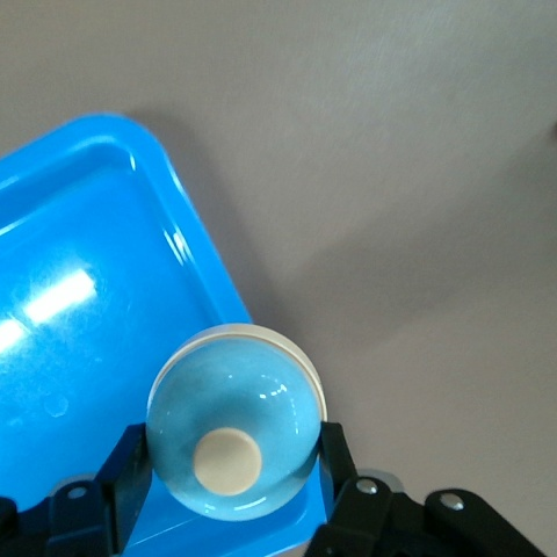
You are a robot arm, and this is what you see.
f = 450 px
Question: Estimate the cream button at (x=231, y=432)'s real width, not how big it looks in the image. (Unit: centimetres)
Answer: 1.9 cm.

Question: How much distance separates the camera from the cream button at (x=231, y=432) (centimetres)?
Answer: 12.3 cm.

